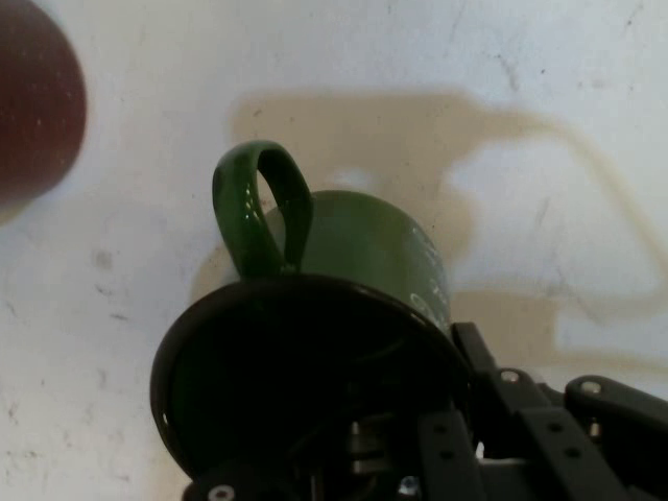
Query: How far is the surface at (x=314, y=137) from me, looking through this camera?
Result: It's 252 mm away.
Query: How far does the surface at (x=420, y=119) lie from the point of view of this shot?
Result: It's 247 mm away.
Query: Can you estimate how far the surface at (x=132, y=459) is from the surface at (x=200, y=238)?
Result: Just about 112 mm.
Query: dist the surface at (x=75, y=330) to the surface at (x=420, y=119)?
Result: 175 mm
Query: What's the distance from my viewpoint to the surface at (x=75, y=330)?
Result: That's 281 mm.
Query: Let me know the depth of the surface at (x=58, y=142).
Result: The depth is 237 mm.
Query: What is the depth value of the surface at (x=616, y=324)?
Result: Its depth is about 258 mm.
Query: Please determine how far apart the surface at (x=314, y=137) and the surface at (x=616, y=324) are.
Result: Roughly 143 mm.
